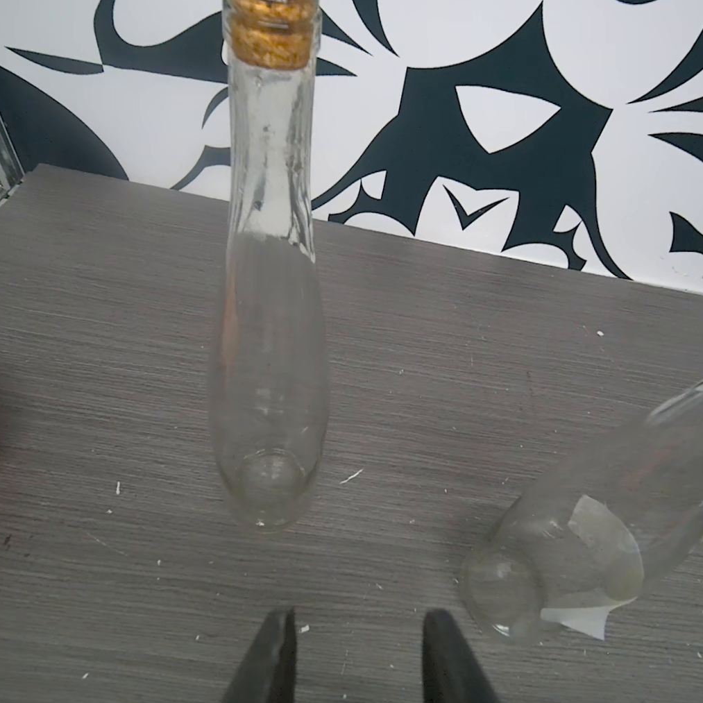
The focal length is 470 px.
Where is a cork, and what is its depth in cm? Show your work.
Position in the image: (270, 21)
Edges: (224, 23), (318, 23)
Span in pixels = 318 - 224 = 94 px
Actual span ~ 2.6 cm
Distance from the camera = focal length * actual span / span in pixels = 470 * 2.6 / 94 = 13.0 cm
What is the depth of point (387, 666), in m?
0.32
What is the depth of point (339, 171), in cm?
58.2
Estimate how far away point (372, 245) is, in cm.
59.7
